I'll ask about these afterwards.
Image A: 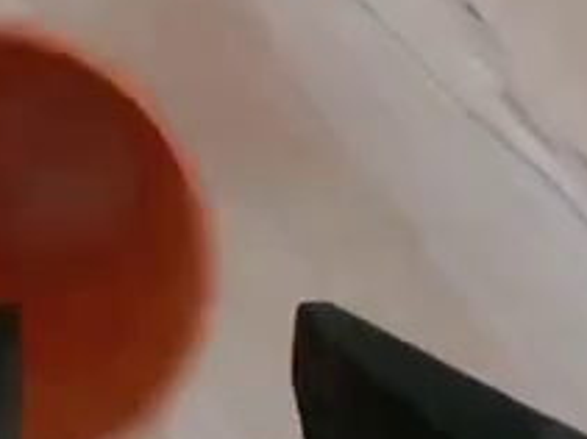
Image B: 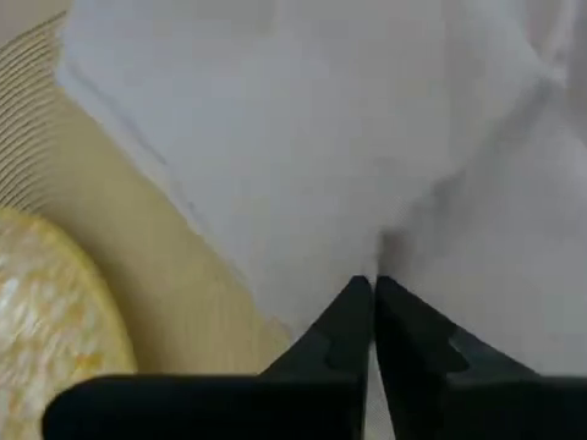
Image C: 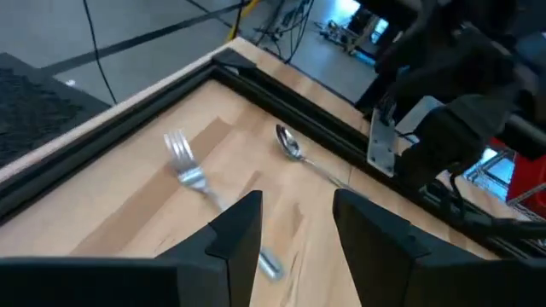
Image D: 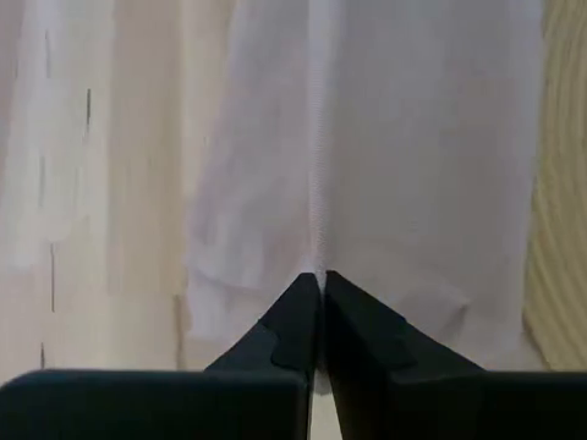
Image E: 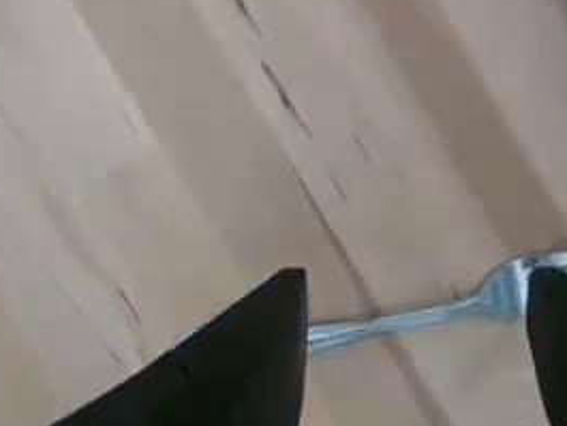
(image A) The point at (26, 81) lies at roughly 0.200 m from the camera.
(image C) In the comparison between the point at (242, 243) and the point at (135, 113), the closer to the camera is the point at (242, 243).
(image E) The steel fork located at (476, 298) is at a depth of 0.289 m.
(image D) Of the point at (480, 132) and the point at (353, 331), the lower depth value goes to the point at (353, 331).
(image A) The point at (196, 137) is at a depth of 0.239 m.
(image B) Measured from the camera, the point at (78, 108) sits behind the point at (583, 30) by 0.108 m.
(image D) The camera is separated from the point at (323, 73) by 0.168 m.
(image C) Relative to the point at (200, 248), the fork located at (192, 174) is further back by 0.247 m.
